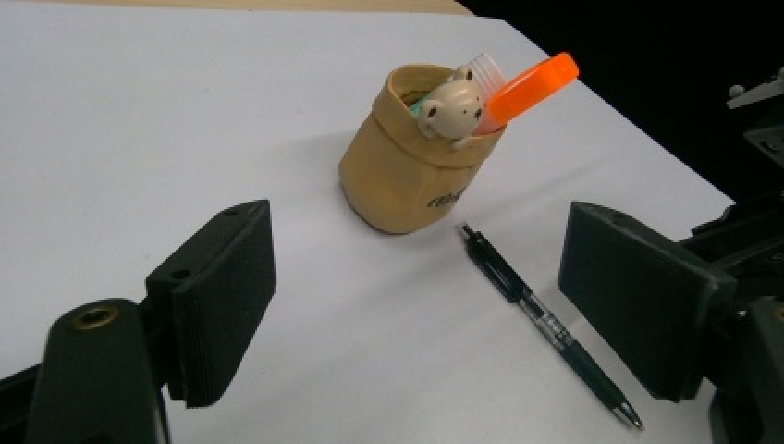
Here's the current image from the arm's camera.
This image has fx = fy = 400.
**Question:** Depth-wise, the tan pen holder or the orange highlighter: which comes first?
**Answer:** The orange highlighter

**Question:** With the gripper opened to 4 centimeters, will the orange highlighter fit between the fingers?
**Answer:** Yep

